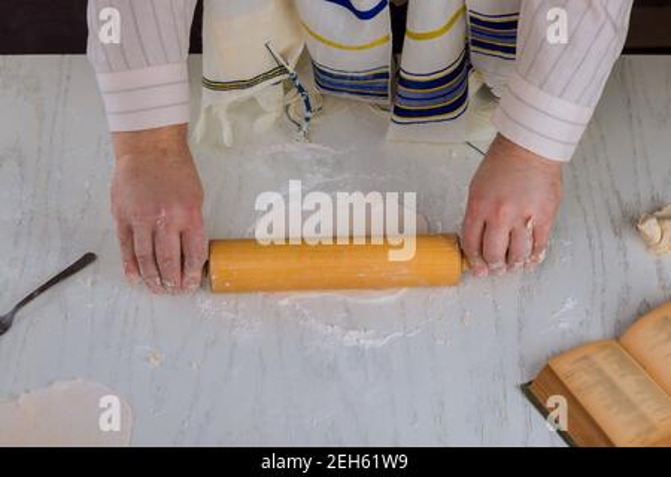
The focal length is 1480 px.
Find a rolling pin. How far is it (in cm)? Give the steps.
Pixel: (333, 264)
Edge pixels: (208, 270), (464, 264)
Apparent size = sqrt((464 - 208)^2 + (270 - 264)^2) = 256 px
Physical size: about 26.5 cm
Distance = focal length * physical size / apparent size = 1480 * 26.5 / 256 = 153.2 cm
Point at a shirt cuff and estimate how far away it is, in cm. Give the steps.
Pixel: (540, 119)
Edge pixels: (501, 100), (579, 139)
Apparent size = sqrt((579 - 501)^2 + (139 - 100)^2) = 87 px
Physical size: about 8.8 cm
Distance = focal length * physical size / apparent size = 1480 * 8.8 / 87 = 149.7 cm
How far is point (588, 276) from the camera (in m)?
1.56
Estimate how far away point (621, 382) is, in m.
1.44
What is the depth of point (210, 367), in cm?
148.2
